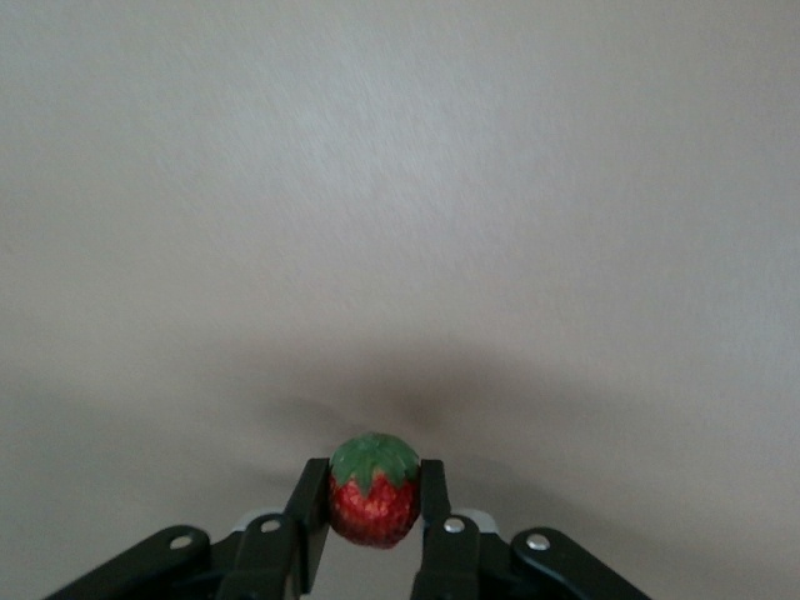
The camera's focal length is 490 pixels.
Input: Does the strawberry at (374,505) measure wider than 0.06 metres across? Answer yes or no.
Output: No.
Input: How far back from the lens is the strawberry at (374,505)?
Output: That's 0.134 metres.
